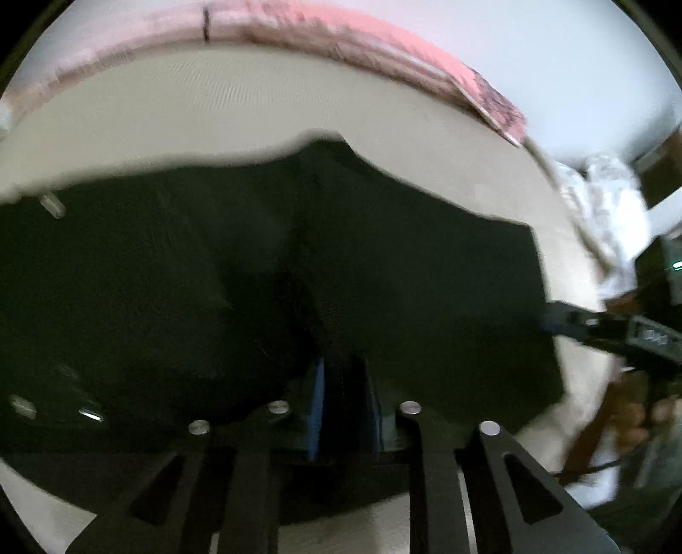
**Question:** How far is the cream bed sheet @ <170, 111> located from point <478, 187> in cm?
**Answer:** 37.7 cm

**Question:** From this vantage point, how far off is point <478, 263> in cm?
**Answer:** 22.2 cm

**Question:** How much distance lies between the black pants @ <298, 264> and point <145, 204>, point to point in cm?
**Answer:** 10.9 cm

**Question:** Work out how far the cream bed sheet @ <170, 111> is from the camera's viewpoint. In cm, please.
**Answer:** 17.3 cm

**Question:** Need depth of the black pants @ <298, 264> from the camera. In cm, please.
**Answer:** 14.8 cm

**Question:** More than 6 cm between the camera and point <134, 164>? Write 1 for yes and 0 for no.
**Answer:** 1

